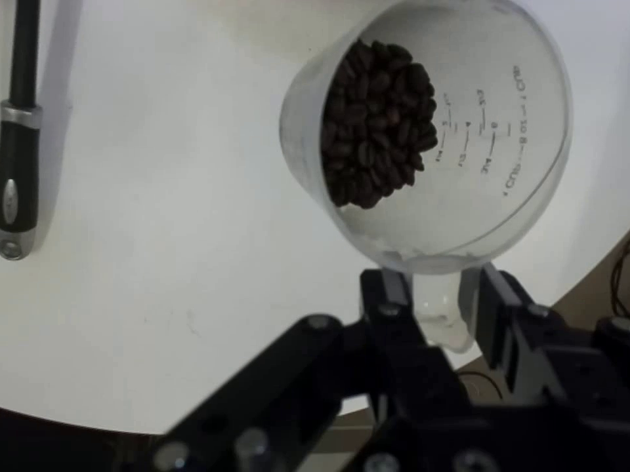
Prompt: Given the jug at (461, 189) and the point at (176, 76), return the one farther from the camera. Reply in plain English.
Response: The point at (176, 76), by depth.

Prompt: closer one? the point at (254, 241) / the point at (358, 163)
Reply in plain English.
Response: Pretty sure it's the point at (358, 163).

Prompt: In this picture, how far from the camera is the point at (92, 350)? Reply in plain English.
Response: It's roughly 0.448 meters from the lens.

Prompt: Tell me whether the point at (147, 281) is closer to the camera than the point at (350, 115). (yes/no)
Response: No

